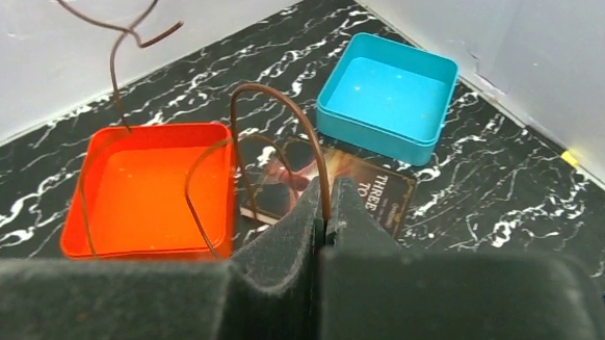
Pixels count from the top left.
Suppose a toy car drives from the orange tray at pixel (140, 159) straight to the photo's left side. Does it have to cross the middle of the photo? Answer: No
Does the left side of the frame lie nearer to the orange tray at pixel (140, 159) than the right side does? Answer: Yes
